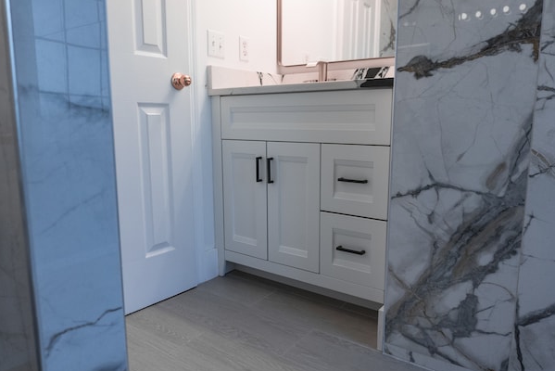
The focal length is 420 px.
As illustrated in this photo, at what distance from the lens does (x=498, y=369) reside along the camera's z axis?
3.79 ft

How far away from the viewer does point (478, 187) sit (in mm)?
1115

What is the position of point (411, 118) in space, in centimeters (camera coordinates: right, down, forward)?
(38, -19, 119)

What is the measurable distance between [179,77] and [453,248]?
1.20 meters

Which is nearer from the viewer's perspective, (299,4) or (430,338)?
(430,338)

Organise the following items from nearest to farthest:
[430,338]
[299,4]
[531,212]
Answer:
[531,212] < [430,338] < [299,4]

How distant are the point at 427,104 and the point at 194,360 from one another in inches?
41.5

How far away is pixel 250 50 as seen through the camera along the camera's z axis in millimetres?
2086

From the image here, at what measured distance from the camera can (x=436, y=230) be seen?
3.91 ft

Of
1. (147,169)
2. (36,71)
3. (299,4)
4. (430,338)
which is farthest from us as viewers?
(299,4)

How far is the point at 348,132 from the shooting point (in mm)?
1517

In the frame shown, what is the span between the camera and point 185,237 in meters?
1.82

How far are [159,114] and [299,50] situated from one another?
92 cm

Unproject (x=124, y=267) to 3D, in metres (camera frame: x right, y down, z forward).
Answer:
(-0.59, 0.31, 1.61)

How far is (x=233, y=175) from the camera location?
1.89 meters

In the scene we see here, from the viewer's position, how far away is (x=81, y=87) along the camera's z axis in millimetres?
638

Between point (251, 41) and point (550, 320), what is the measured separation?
1689 mm

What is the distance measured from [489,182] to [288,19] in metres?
1.49

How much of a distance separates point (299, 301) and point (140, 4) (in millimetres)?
1319

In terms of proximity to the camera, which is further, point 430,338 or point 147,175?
point 147,175

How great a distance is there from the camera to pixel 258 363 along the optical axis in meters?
1.32

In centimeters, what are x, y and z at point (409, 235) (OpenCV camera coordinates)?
(39, 15, 124)

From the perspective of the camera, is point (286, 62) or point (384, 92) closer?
point (384, 92)
